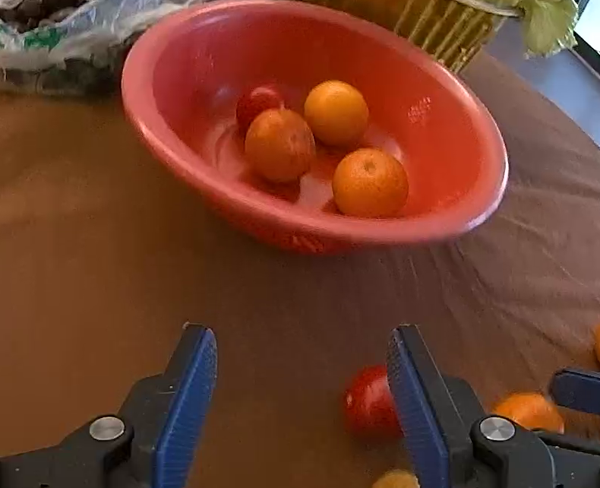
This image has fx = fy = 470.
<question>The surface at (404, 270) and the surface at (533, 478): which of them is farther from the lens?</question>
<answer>The surface at (404, 270).</answer>
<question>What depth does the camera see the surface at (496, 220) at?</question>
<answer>0.281 m.</answer>
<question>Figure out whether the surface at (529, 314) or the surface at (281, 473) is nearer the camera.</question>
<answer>The surface at (281, 473).</answer>
